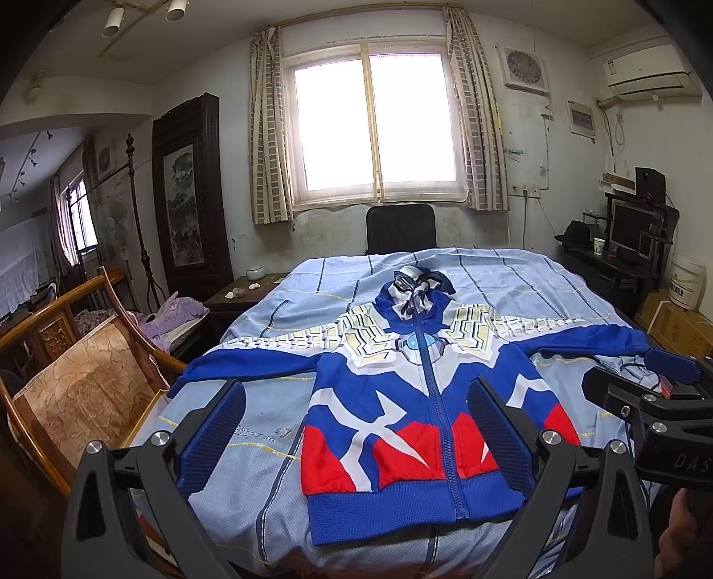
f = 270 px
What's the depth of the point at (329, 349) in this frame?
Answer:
roughly 46.4 cm
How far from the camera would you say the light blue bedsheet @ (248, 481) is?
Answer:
roughly 22.9 cm
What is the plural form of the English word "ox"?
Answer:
The plural form of "ox" is "oxen".
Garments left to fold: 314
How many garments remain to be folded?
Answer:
314 garments.
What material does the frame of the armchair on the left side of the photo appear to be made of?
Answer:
The frame of the armchair appears to be made of brown wood.
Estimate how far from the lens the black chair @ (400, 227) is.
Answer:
roughly 162.4 cm
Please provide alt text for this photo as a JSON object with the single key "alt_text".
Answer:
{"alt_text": "A blue, red and white zip-up jacket spread out on a bed in a furnished room, with black gripper jaws in the foreground."}
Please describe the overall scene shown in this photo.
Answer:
The photo shows a lived-in room with pale walls, a bright curtained window and various pieces of furniture around a bed. A colourful jacket lies spread out on the bed with its sleeves extended. Dark gripper jaws with blue pads are visible in the foreground.
